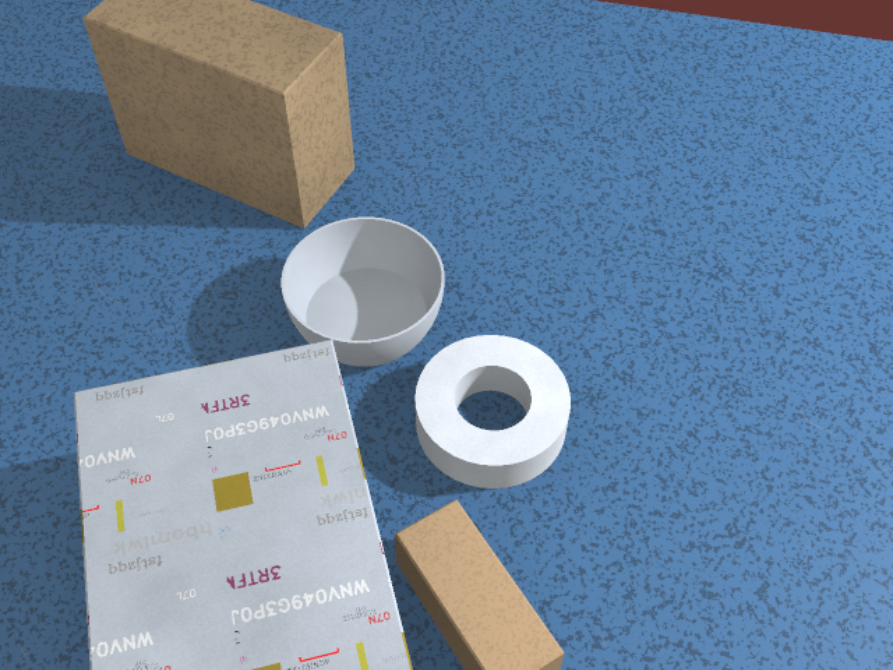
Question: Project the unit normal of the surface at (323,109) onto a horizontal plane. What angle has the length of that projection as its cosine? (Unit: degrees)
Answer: 0°

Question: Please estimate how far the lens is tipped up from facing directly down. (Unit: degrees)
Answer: 36°

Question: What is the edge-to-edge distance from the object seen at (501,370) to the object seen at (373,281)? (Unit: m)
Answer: 0.012 metres

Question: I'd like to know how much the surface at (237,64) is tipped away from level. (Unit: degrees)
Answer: 0°

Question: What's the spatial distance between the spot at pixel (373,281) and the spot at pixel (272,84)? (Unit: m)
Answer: 0.100 metres

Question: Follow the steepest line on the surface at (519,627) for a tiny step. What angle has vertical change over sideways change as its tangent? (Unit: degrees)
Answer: 0°

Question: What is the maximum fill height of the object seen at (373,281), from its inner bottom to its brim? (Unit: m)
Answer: 0.027 metres

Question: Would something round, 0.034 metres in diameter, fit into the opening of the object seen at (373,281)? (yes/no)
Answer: Yes

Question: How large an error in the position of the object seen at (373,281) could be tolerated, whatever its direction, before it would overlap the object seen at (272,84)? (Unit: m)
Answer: 0.028 metres

